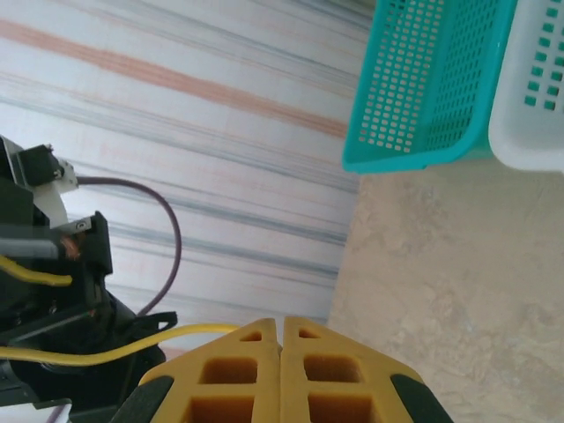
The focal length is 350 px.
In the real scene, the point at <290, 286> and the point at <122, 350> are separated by 21 in, point to point.
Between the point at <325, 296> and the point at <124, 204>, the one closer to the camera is the point at <124, 204>.
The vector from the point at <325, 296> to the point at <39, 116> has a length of 26 in.
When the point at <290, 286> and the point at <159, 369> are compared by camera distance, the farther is the point at <290, 286>.
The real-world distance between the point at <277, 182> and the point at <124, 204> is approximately 12 in.
